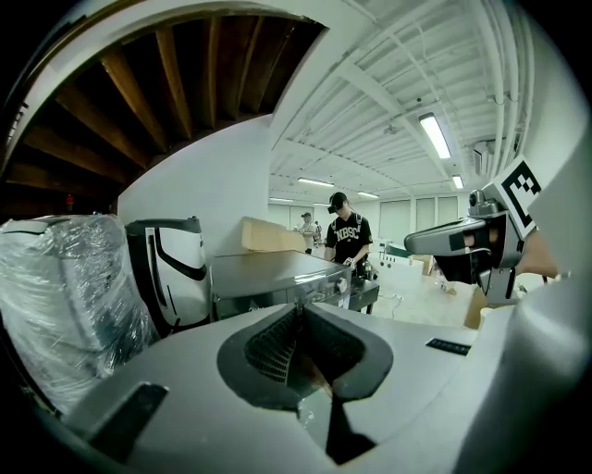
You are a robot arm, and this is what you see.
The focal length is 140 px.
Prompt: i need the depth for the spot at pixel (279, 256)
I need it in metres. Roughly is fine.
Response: 0.9 m.

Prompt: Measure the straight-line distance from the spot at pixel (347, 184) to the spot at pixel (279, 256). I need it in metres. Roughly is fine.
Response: 4.6 m.

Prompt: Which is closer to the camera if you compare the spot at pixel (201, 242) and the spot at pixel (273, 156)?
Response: The spot at pixel (201, 242).

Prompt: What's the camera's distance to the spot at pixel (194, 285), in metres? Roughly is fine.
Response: 0.9 m.

